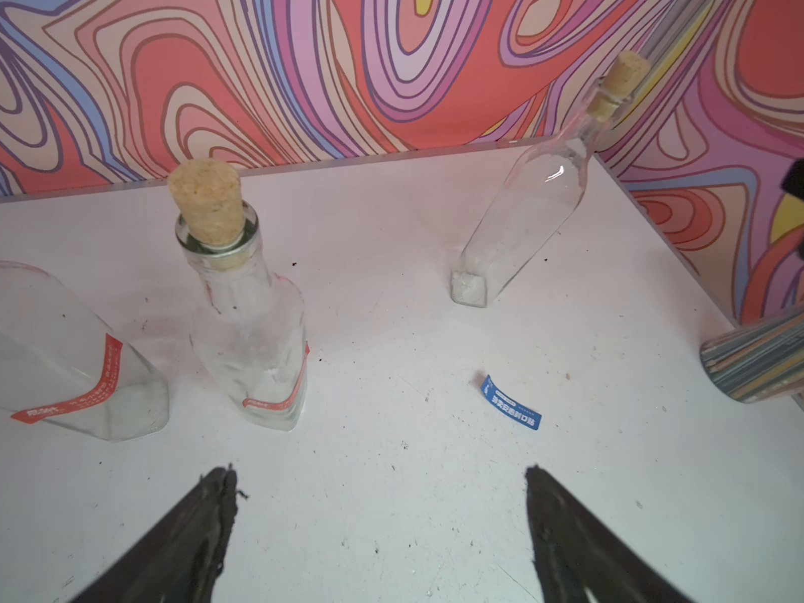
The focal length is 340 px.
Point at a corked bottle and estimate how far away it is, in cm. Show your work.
Position in the image: (538, 197)
Opposite edges: (473, 305), (626, 50)
Size in pixels = √((626 − 473)² + (305 − 50)²) = 297 px
Physical size ≈ 28.3 cm
Distance from the camera = focal length × physical size ÷ size in pixels = 340 × 28.3 ÷ 297 = 32.4 cm
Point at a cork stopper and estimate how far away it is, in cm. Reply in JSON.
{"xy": [203, 181], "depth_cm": 11.2}
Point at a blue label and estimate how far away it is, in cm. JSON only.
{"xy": [501, 400], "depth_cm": 39.1}
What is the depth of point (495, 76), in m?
0.547
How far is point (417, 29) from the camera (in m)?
0.454
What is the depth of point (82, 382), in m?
0.207
